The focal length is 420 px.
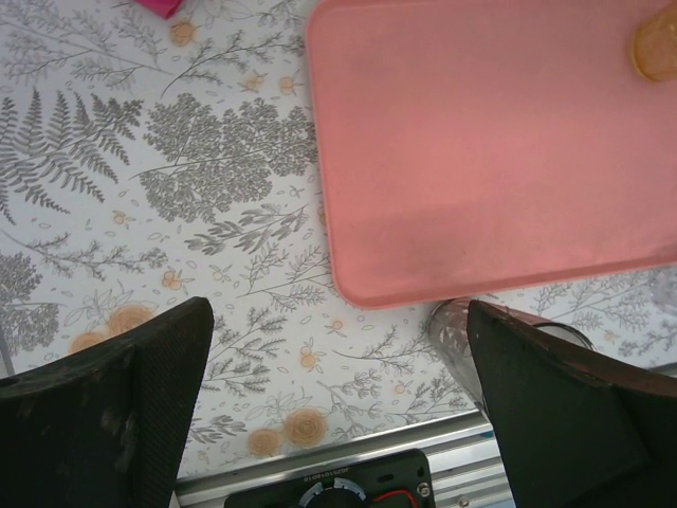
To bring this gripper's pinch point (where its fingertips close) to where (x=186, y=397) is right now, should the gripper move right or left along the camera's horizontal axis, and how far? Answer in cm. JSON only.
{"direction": "left", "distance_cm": 4.6}

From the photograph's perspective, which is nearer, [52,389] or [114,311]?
[52,389]

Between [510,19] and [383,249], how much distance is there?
236mm

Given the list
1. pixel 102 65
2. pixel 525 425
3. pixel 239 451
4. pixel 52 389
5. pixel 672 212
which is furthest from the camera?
pixel 672 212

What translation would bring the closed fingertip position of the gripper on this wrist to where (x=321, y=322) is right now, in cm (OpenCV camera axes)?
(-1.4, 4.3, 23.2)

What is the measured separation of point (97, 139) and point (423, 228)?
0.289m

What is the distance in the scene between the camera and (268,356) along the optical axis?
378 mm

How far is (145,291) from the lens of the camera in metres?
0.358

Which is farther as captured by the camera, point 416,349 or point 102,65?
point 416,349

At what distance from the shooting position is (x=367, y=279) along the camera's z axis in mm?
379

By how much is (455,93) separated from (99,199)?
12.66 inches

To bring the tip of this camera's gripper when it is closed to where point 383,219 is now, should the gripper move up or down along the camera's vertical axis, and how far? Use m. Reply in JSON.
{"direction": "up", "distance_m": 0.050}

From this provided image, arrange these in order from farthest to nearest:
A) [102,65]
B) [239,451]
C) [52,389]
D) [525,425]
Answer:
[239,451], [102,65], [525,425], [52,389]

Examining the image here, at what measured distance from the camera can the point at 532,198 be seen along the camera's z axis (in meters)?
0.391

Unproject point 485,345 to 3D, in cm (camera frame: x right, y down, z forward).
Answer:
(4.7, 2.8, 12.8)

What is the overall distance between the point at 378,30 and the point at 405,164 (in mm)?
117

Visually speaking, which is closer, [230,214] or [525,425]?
[525,425]

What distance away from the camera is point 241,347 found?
1.228ft

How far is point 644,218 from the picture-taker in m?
0.409

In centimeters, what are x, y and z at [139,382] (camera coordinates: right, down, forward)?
(-4.5, 3.0, 9.5)

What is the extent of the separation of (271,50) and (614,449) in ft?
1.188

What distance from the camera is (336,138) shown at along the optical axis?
36.0 cm

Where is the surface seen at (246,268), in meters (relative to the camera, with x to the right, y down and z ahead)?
(-0.077, 0.012, 0.367)

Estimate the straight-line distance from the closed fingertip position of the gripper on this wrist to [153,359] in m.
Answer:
0.066

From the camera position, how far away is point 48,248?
0.344m

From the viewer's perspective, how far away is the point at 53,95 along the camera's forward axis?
1.087 feet

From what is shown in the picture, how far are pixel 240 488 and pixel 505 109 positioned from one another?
0.431 m
